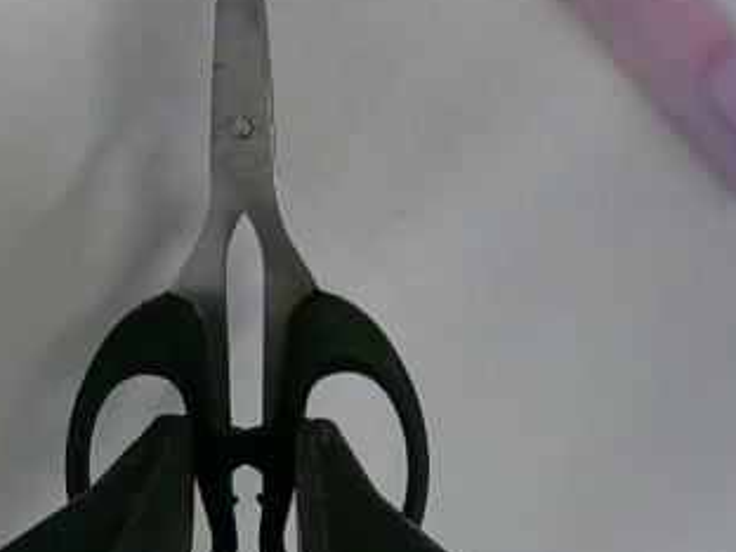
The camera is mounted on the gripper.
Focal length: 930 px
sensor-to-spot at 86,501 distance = 0.100 m.
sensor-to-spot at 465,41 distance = 0.207 m.
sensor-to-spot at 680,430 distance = 0.262 m.
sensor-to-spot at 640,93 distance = 0.230 m.
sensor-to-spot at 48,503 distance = 0.189 m.
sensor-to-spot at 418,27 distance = 0.201 m.
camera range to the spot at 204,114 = 0.186 m.
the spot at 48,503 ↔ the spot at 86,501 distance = 0.098 m.
